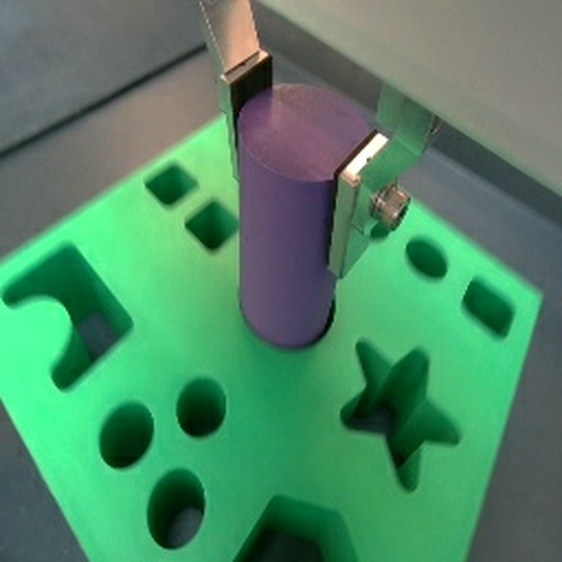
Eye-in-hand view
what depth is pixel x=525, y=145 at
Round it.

6 centimeters from the camera.

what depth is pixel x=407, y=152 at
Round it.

10 centimeters from the camera.

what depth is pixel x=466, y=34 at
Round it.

6 centimeters from the camera.

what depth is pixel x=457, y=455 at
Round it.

15 centimeters from the camera.

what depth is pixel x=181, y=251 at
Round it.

19 centimeters from the camera.

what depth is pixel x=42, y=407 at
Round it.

14 centimeters from the camera.

